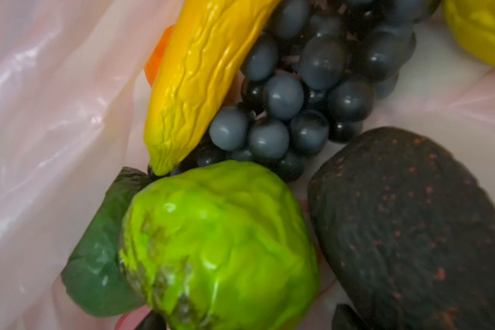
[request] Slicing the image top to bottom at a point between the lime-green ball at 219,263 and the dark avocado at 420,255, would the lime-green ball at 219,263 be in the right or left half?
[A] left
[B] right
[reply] [A] left
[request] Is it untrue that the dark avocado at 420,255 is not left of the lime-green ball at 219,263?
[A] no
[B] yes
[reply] [A] no
